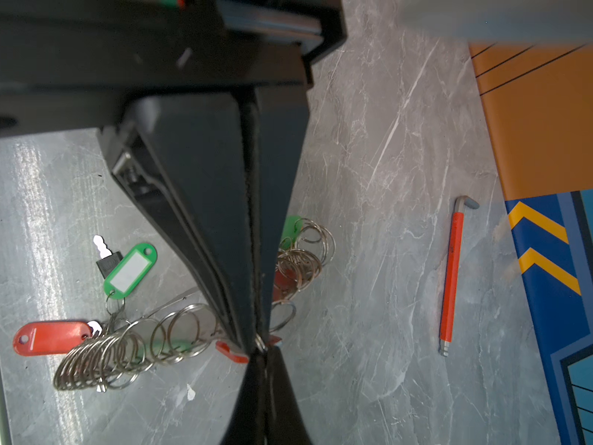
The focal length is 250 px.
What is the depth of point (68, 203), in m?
0.206
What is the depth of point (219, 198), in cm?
6.1
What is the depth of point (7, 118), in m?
0.043
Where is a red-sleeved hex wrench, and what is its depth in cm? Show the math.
Pixel: (451, 277)
Endpoints: (439, 341), (468, 196)
Size in pixels = √((468 − 439)² + (341 − 196)²) = 148 px
Physical size ≈ 21.6 cm
Distance from the camera = focal length × physical size ÷ size in pixels = 250 × 21.6 ÷ 148 = 36.5 cm
